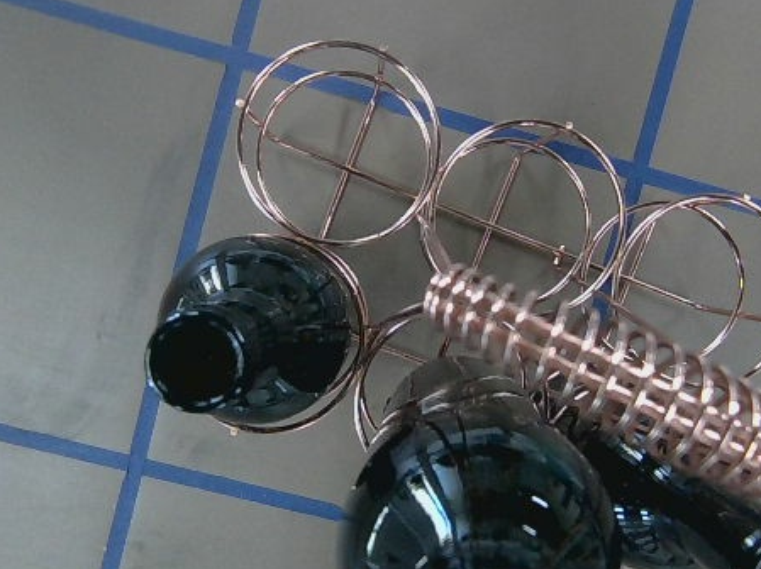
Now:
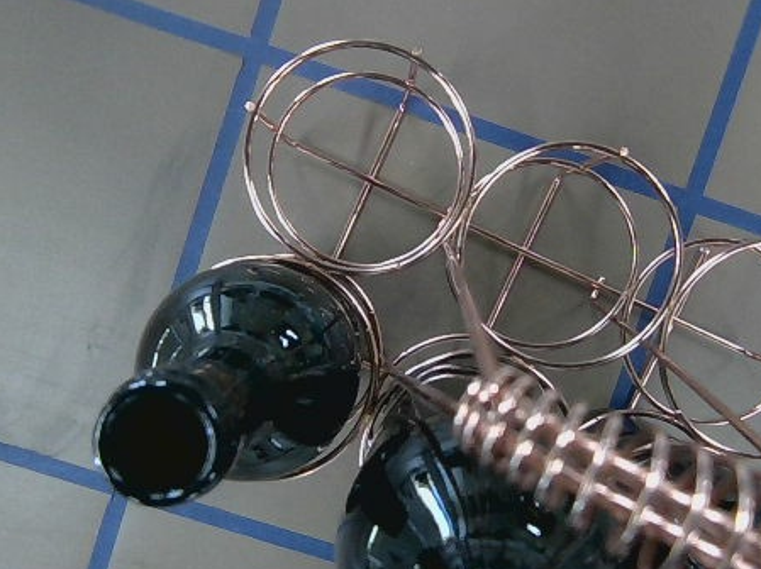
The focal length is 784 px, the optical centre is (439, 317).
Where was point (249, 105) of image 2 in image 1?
[239, 102]
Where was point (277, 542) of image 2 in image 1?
[281, 505]
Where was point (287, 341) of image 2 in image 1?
[288, 297]
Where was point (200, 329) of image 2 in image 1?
[210, 291]
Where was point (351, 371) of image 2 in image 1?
[343, 328]
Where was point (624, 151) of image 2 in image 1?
[569, 125]
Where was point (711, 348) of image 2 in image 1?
[666, 304]
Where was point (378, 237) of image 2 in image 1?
[359, 219]
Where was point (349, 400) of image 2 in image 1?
[343, 348]
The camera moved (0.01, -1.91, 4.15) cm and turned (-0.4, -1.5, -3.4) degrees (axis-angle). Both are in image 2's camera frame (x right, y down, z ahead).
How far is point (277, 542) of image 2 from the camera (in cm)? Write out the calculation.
In image 1: (281, 505)
Lens distortion: small
With the camera's turn undone = (281, 505) rotated by (0.4, 1.5, 3.4) degrees = (292, 489)
Parallax in y = 489 − 542 = -53 px
Pixels from centre = 489 − 317 = 172 px
Depth = (focal length × move down − pixels from centre × move ahead) / parallax = (784 × (-1.91) − 172 × 4.15) / (-53) = (-1497.44 − 713.8) / (-53) = -2211.24 / (-53) = 41.7 cm
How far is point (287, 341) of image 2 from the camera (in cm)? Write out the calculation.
In image 1: (288, 297)
Lens distortion: small
With the camera's turn undone = (288, 297) rotated by (0.4, 1.5, 3.4) degrees = (311, 283)
Parallax in y = 283 − 341 = -58 px
Pixels from centre = 283 − 317 = -34 px
Depth = (focal length × move down − pixels from centre × move ahead) / parallax = (784 × (-1.91) − (-34) × 4.15) / (-58) = (-1497.44 − (-141.1)) / (-58) = -1356.34 / (-58) = 23.4 cm
